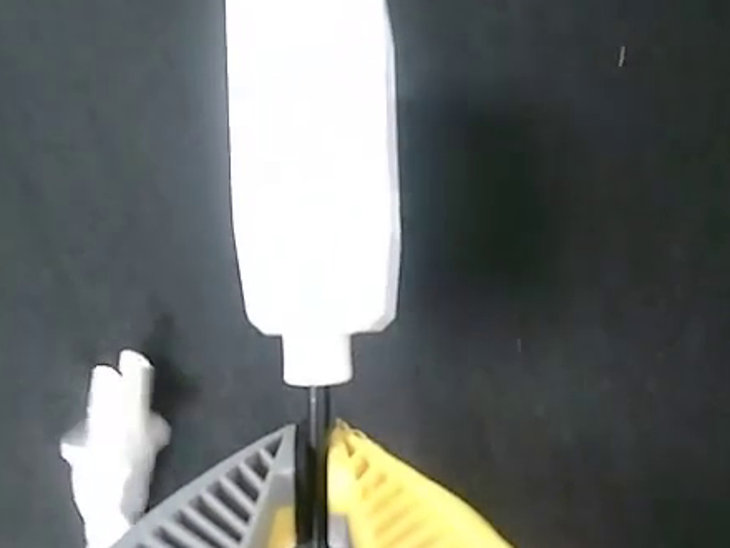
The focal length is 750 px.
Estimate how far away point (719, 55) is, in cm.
13.6
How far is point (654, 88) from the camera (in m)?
0.14
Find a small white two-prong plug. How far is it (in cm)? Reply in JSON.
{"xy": [115, 449], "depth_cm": 15.1}
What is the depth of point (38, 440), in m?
0.17
